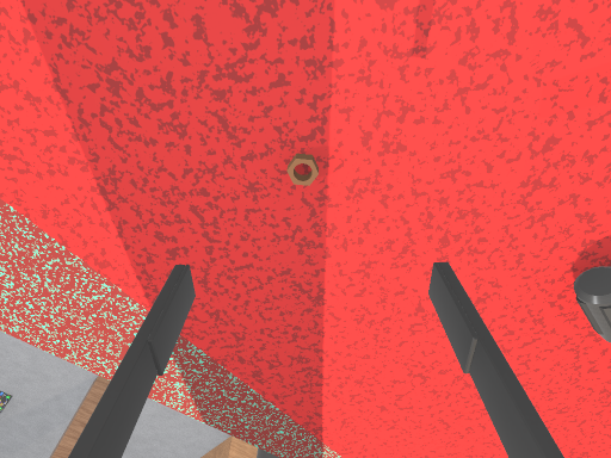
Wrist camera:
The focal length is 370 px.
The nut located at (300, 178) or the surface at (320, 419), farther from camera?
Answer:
surface at (320, 419)
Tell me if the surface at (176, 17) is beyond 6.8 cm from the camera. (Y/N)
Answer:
Y
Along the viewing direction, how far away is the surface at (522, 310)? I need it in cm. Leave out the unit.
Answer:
22.1
